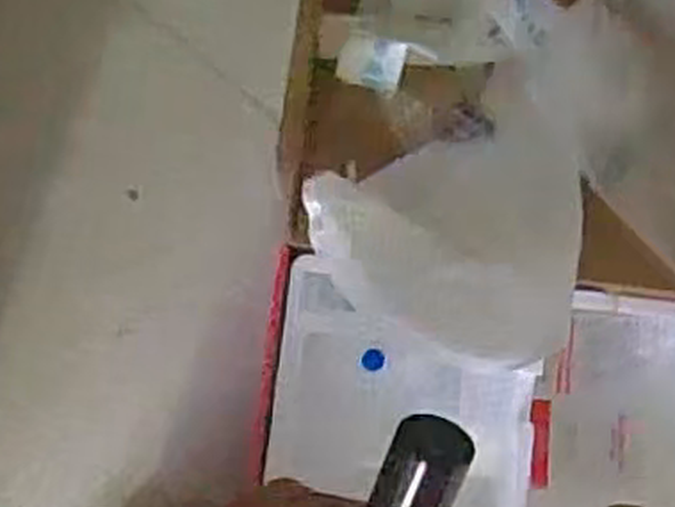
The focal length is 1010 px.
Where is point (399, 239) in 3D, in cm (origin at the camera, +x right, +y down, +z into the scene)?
(5.3, -1.2, 84.7)

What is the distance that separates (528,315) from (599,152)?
0.160 metres

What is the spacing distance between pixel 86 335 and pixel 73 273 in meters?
0.058

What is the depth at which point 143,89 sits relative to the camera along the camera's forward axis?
0.985m

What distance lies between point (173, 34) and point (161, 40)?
0.041 ft

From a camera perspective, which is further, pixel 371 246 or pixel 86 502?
pixel 86 502

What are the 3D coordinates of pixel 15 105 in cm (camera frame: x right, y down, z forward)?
(-28.8, -13.5, 97.7)

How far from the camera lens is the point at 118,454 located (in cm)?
96.5

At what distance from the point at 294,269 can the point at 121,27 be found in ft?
1.013

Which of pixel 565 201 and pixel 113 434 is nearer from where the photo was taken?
pixel 565 201

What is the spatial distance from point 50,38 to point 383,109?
0.331 meters

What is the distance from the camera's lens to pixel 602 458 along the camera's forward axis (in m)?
0.944

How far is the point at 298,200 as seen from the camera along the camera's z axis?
0.820m

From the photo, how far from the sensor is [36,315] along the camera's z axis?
37.89 inches

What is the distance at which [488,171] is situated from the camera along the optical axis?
857mm

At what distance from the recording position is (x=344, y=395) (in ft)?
3.089

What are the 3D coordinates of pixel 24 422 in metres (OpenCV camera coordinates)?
(-0.276, 0.152, 0.961)

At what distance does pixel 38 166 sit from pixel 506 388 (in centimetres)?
47.7

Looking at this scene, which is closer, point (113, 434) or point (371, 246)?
point (371, 246)

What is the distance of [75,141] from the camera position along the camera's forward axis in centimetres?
98.6

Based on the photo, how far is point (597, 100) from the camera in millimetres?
865
